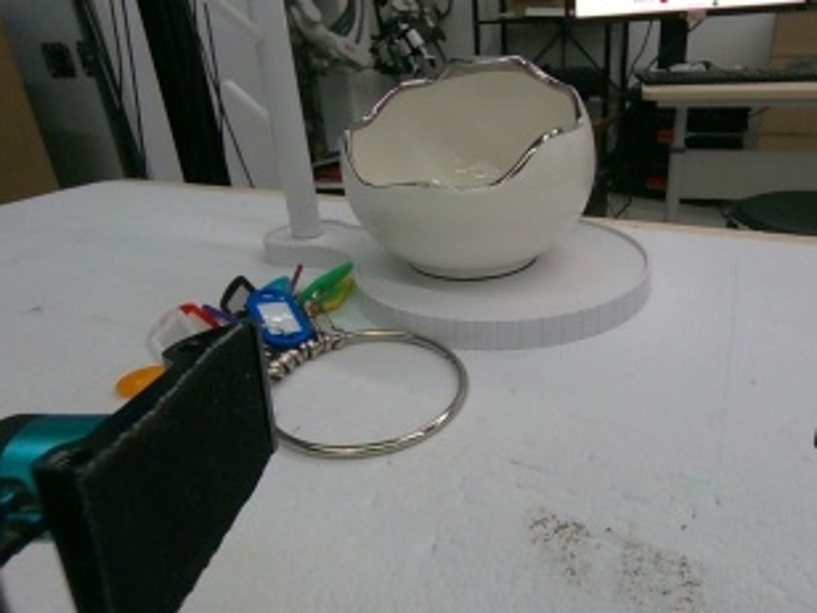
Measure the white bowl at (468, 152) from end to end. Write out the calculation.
True span: about 12.3 cm
Edges: (358, 216), (590, 126)
Span in the image = sqrt((590 - 358)^2 + (216 - 126)^2) = 249 px
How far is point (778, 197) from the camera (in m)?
1.154
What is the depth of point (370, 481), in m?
0.191
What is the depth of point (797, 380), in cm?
23.2
